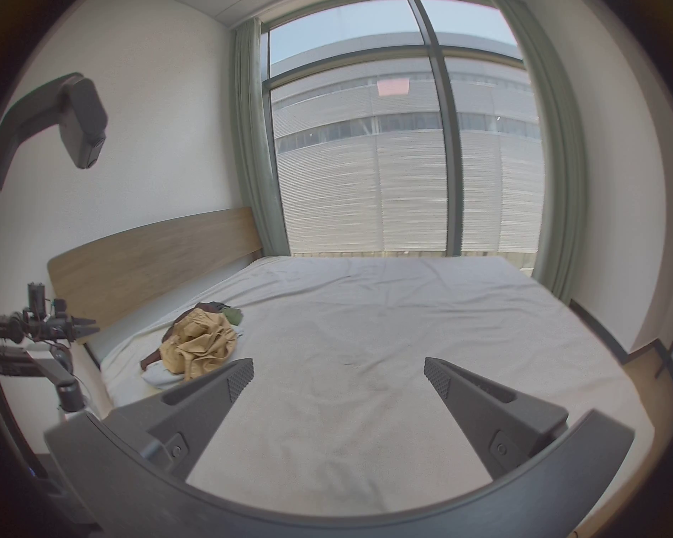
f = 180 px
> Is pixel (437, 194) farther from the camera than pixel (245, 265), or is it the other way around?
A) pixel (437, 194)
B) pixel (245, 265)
B
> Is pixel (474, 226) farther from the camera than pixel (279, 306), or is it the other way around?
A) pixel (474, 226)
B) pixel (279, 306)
A
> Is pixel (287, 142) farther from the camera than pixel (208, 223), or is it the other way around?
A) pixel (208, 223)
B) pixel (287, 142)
B
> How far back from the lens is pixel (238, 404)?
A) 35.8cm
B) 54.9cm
A
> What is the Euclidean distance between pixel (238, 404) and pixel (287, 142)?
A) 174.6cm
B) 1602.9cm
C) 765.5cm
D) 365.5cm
A
